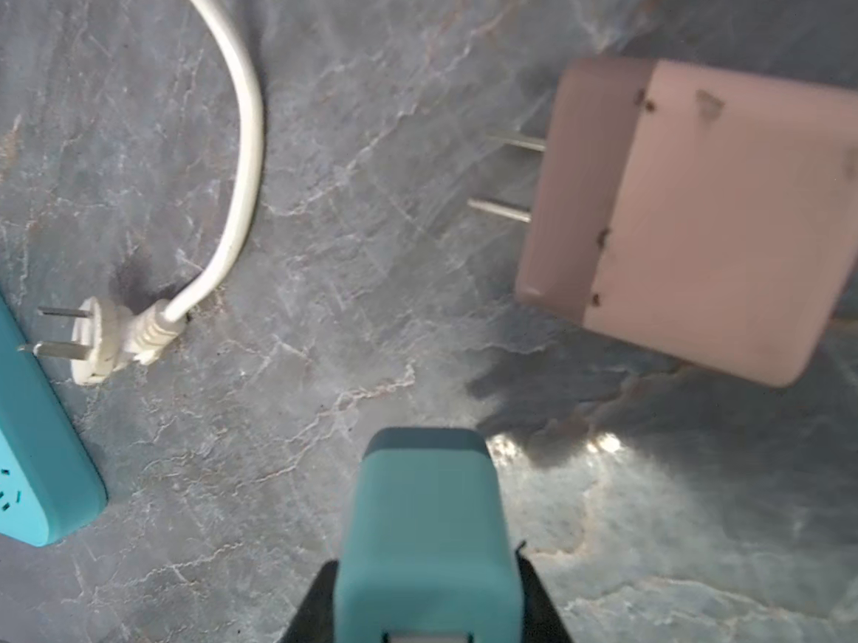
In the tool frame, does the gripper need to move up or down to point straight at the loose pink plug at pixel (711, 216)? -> Up.
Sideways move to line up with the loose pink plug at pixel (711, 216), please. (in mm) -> 44 mm right.
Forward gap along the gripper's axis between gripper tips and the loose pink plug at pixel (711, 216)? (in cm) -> 1.1 cm.
